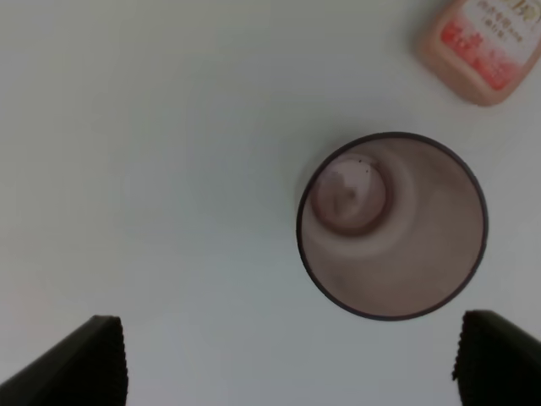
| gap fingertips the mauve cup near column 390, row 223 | 16.6 centimetres |
